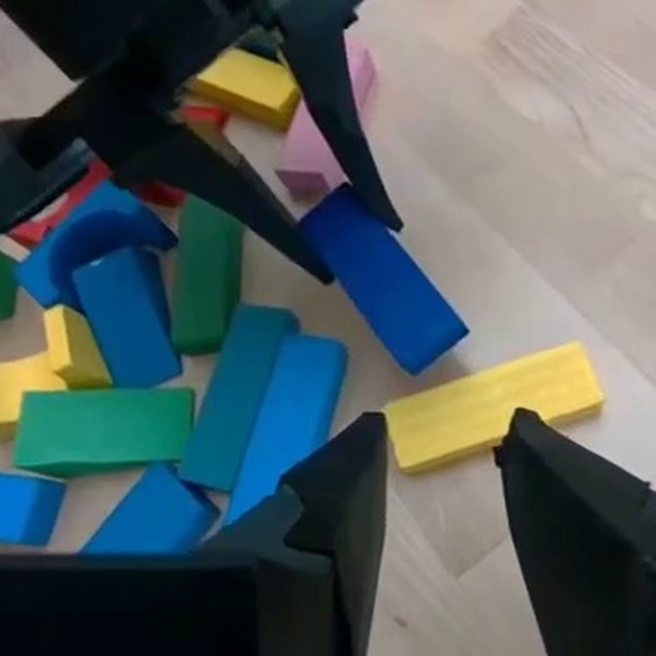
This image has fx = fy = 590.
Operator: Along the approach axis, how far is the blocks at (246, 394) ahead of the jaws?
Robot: The blocks at (246, 394) is 10.5 centimeters ahead.
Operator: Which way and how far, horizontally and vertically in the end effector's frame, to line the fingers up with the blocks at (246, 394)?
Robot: Shift 6.7 centimeters to the left and 4.6 centimeters down.
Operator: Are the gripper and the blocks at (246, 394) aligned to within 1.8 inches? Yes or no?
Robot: no
